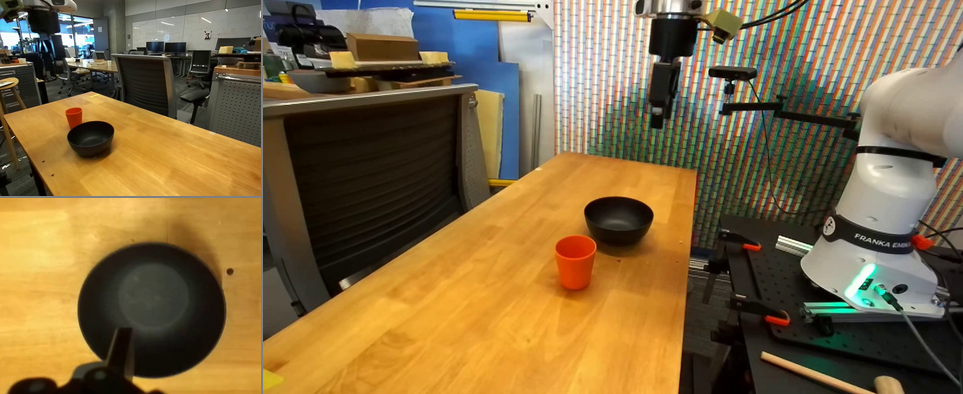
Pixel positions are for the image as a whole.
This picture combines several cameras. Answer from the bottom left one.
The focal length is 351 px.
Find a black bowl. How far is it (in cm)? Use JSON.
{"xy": [151, 297], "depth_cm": 46.7}
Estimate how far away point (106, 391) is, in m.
0.106
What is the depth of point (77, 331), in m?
0.494
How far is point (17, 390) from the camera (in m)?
0.105
